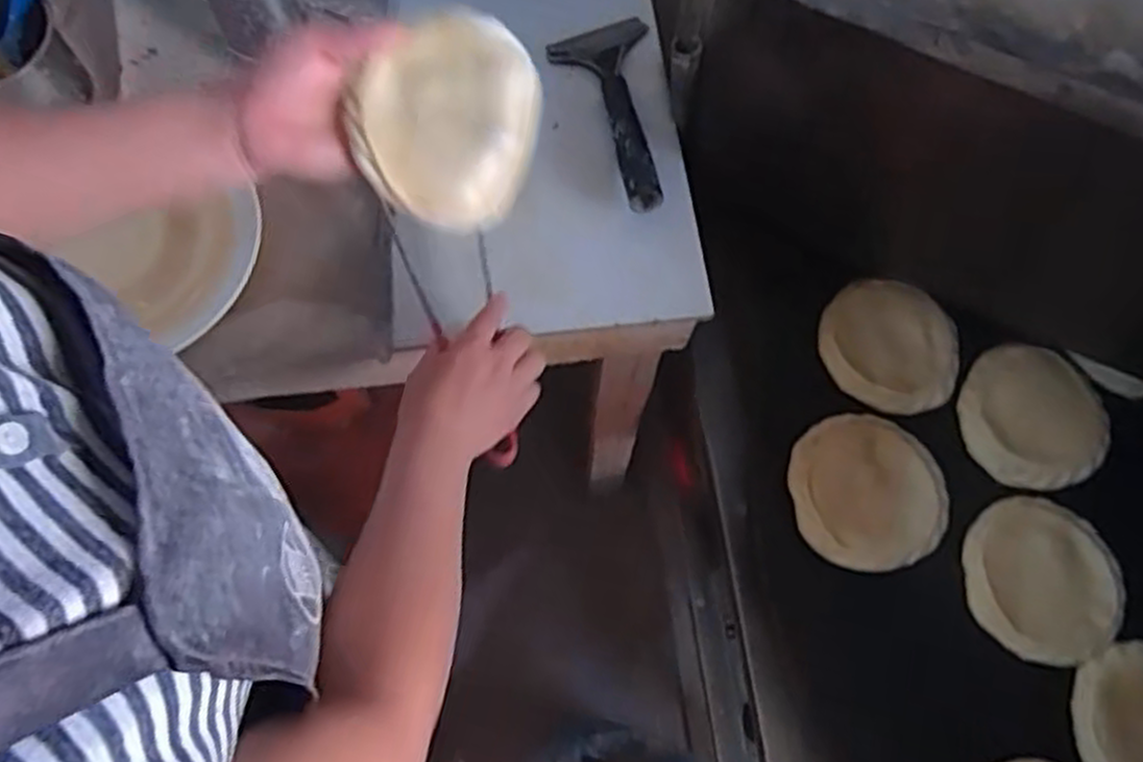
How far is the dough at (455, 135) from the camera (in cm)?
48.8
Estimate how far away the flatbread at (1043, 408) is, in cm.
75.6
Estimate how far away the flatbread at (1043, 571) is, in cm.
71.1
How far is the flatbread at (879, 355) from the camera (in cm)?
77.2
